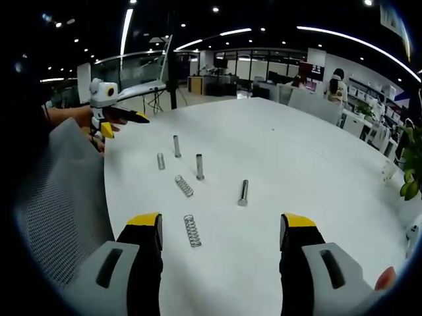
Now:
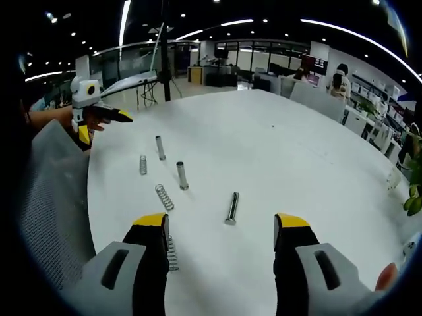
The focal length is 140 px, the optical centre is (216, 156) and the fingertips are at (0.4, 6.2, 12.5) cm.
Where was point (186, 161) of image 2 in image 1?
[203, 154]
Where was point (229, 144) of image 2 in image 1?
[235, 144]
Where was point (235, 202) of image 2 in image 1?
[245, 187]
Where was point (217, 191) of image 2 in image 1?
[229, 180]
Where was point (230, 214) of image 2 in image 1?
[242, 195]
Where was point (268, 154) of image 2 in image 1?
[270, 152]
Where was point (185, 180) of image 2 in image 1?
[202, 171]
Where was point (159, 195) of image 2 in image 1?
[179, 185]
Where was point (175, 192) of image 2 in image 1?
[192, 182]
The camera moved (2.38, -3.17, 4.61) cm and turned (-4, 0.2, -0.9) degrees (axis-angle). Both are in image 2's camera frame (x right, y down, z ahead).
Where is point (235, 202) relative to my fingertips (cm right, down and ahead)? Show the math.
In image 1: (245, 187)
Lens distortion: small
Without the rotation = (245, 187) rotated by (4, -0.2, 0.9) degrees = (244, 177)
Shift in y = 177 − 202 = -25 px
Pixels from centre = 177 − 156 = 21 px
Depth = (focal length × move down − pixels from centre × move ahead) ÷ shift = (140 × (-3.17) − 21 × 4.61) ÷ (-25) = (-443.8 − 96.81) ÷ (-25) = -540.61 ÷ (-25) = 21.6 cm
Right of the camera ≈ 3.0 cm
Down from the camera ≈ 7.4 cm
From the fingertips = (right, down, depth) − fingertips = (3.0, 7.4, 21.6) − (0.4, 6.2, 12.5) = (2.6, 1.2, 9.1) cm
If I closed now, would that point be between the fingertips? no
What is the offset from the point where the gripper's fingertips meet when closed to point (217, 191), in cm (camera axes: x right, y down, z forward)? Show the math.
In image 1: (229, 180)
Lens distortion: small
Without the rotation = (229, 180) rotated by (4, -0.2, 0.9) degrees = (228, 170)
Shift in y = 170 − 191 = -21 px
Pixels from centre = 170 − 156 = 14 px
Depth = (focal length × move down − pixels from centre × move ahead) ÷ shift = (140 × (-3.17) − 14 × 4.61) ÷ (-21) = (-443.8 − 64.54) ÷ (-21) = -508.34 ÷ (-21) = 24.2 cm
Right of the camera = (x − centre x) × depth ÷ focal length = (217 − 216) × 24.2 ÷ 140 = 0.2 cm
Down from the camera = (y − centre y) × depth ÷ focal length = (191 − 156) × 24.2 ÷ 140 = 6.0 cm
From the fingertips = (right, down, depth) − fingertips = (0.2, 6.0, 24.2) − (0.4, 6.2, 12.5) = (-0.2, -0.2, 11.7) cm
If I closed now, would that point be between the fingertips? no
